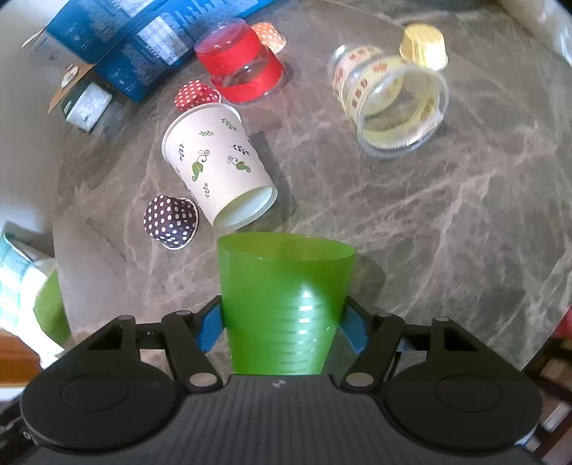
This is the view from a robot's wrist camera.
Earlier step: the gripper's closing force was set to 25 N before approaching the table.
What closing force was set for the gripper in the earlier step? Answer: 25 N
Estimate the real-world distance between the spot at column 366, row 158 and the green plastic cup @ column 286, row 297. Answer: 138 millimeters.
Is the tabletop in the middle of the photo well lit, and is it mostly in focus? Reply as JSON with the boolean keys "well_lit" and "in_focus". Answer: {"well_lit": true, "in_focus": true}
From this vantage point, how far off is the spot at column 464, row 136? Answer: 164 millimeters.
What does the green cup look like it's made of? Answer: It looks like it is made of translucent plastic.
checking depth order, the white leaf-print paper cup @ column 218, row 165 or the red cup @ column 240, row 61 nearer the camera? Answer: The white leaf-print paper cup.
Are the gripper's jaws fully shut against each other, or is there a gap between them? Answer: Open, with a gap between them
